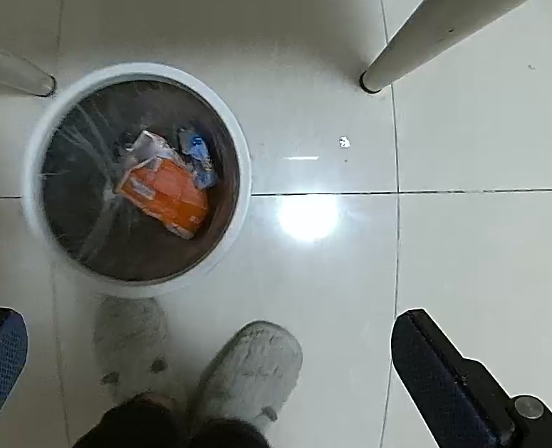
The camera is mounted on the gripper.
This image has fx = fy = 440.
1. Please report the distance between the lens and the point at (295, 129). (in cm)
68.3 cm.
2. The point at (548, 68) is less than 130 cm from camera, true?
Yes.
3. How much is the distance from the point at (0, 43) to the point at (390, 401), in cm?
95.3 cm.
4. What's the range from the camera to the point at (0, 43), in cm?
61.9 cm.
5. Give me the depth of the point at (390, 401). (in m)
0.732 m.
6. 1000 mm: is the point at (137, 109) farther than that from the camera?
No.
